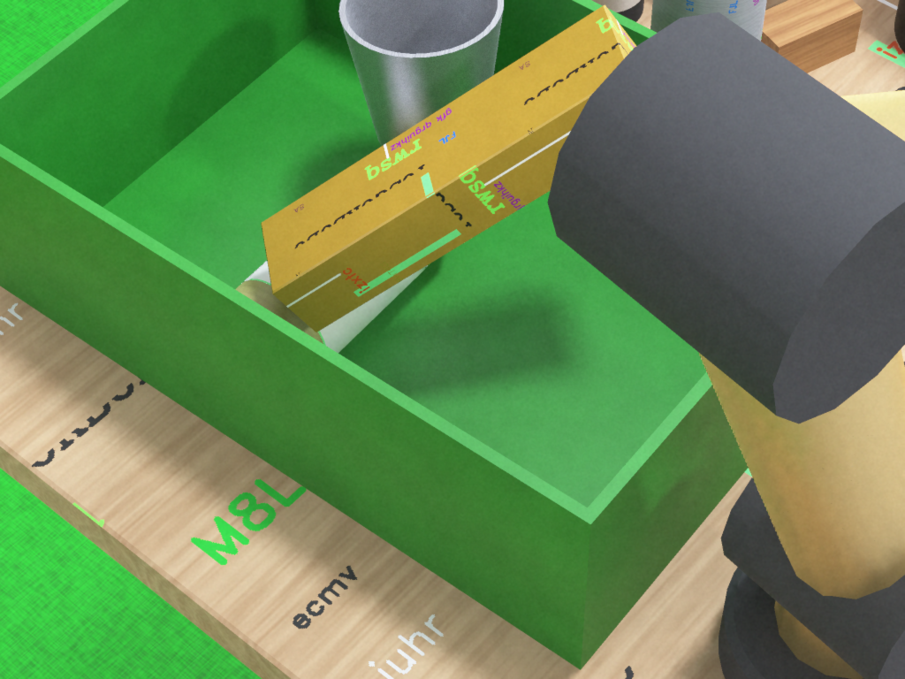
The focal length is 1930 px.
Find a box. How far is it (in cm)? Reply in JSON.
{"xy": [438, 178], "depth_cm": 87.4}
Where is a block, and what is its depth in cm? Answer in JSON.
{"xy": [812, 31], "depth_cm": 109.6}
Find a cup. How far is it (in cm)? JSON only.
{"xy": [419, 77], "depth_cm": 94.6}
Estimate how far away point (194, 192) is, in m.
1.07
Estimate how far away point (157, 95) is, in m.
1.05
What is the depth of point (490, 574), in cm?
87.5
